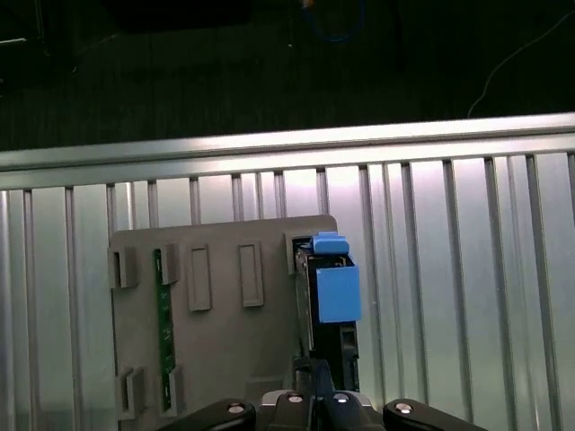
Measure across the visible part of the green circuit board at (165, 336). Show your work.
True span ≈ 13.4 cm
Opposite edges: (159, 249), (170, 407)
Span in the image = sqrt((170 - 159)^2 + (407 - 249)^2) = 158 px
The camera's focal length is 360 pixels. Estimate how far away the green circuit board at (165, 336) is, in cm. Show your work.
Depth = focal length * true span / span in the image = 360 * 13.4 / 158 = 30.5 cm
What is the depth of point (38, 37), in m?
1.117
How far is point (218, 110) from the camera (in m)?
1.128
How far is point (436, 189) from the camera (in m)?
0.333
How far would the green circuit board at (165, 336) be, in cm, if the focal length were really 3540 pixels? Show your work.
Depth = focal length * true span / span in the image = 3540 * 13.4 / 158 = 300.2 cm
